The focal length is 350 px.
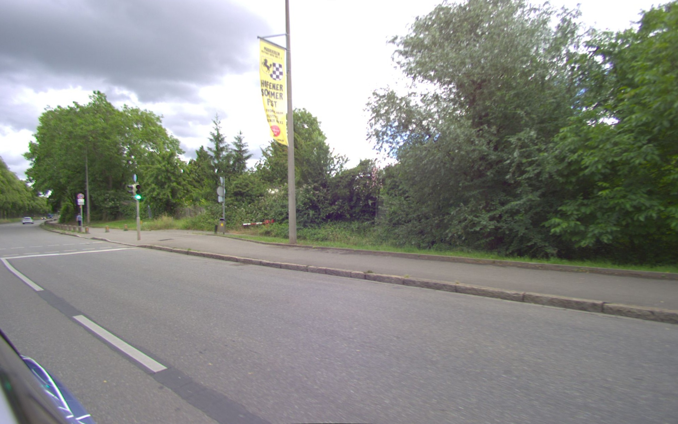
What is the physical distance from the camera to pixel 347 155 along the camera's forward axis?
2693cm

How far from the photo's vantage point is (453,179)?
11.7 m

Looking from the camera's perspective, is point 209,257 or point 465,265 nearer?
point 465,265

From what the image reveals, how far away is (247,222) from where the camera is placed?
87.7 ft

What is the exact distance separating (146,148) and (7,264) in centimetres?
3697

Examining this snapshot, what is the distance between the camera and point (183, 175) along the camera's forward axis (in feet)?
127

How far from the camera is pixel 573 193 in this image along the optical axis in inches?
400

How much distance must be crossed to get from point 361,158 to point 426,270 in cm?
1675

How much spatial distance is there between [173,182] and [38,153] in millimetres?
32031

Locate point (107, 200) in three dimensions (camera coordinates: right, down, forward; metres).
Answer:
(-29.63, -1.30, 46.07)

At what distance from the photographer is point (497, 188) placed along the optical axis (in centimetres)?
1071

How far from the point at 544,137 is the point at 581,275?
4.36 metres

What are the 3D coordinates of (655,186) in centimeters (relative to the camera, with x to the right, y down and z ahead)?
(700, -50, 765)

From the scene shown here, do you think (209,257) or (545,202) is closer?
(545,202)

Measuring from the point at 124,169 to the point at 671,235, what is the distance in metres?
49.0

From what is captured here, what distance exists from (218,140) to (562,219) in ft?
95.0

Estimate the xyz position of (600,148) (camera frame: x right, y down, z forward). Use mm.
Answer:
(6533, -1483, 8625)

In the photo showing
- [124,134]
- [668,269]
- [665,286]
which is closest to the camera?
[665,286]

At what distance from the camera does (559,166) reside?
28.4 feet

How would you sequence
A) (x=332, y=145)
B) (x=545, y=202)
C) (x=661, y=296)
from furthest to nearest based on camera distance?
1. (x=332, y=145)
2. (x=545, y=202)
3. (x=661, y=296)

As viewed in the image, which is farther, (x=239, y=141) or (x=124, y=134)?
(x=124, y=134)

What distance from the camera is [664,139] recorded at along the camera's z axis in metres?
7.65

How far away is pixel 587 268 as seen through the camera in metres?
7.30
